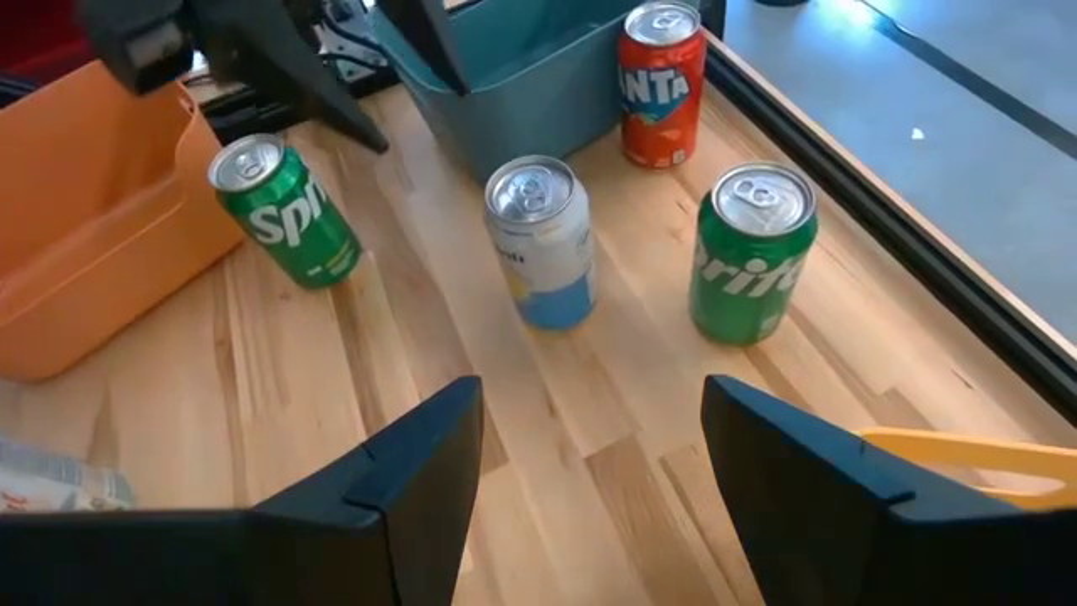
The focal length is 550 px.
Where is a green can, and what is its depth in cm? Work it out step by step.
Position in the image: (758, 224)
Endpoints: (696, 232), (800, 273)
Size in the image = √((800 − 696)² + (273 − 232)²) = 112 px
Actual size ≈ 6.2 cm
Distance = focal length × actual size / size in the image = 550 × 6.2 / 112 = 30.4 cm
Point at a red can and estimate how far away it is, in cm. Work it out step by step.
Position in the image: (663, 42)
Endpoints: (621, 84), (702, 84)
Size in the image = 702 − 621 = 81 px
Actual size ≈ 6.1 cm
Distance = focal length × actual size / size in the image = 550 × 6.1 / 81 = 41.4 cm
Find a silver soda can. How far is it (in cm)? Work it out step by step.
Position in the image: (535, 196)
Endpoints: (495, 247), (591, 238)
Size in the image = √((591 − 495)² + (247 − 238)²) = 96 px
Actual size ≈ 6.0 cm
Distance = focal length × actual size / size in the image = 550 × 6.0 / 96 = 34.4 cm
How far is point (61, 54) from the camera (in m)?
1.751
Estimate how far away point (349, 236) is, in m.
0.457
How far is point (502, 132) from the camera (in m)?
0.436
